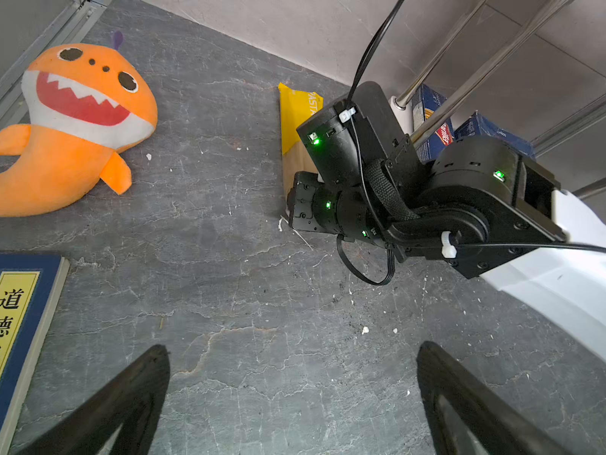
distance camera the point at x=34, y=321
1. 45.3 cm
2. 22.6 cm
2
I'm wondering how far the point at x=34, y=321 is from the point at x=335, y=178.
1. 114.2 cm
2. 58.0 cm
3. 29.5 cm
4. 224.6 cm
3
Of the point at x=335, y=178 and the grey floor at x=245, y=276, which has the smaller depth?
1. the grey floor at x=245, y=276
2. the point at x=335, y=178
2
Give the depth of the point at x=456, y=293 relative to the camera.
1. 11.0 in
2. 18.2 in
2
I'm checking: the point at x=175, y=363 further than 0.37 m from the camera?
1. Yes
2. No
2
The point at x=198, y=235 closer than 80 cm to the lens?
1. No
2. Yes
2
